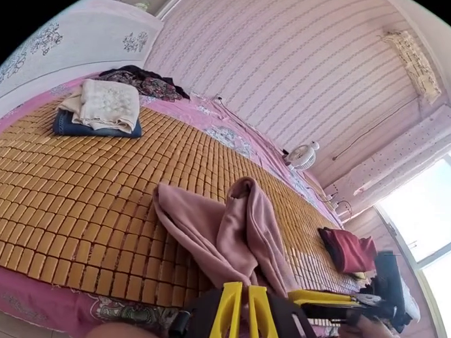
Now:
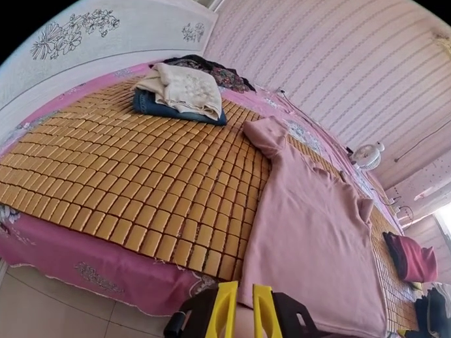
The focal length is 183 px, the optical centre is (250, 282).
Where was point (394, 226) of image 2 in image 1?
[333, 221]
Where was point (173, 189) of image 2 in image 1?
[73, 212]
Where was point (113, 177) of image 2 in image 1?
[24, 207]
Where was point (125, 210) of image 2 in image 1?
[29, 239]
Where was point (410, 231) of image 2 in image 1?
[350, 225]
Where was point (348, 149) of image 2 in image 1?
[284, 151]
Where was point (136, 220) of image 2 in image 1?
[37, 248]
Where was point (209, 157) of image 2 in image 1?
[114, 173]
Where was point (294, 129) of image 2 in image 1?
[223, 134]
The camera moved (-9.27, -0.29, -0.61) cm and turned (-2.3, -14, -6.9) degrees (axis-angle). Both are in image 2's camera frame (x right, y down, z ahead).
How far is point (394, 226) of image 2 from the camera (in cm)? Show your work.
In image 1: (333, 221)
Lens distortion: too large to triangulate
Estimated depth ≈ 105.8 cm
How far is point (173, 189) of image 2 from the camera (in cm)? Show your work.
In image 1: (73, 212)
Lens distortion: too large to triangulate
Estimated depth ≈ 26.5 cm
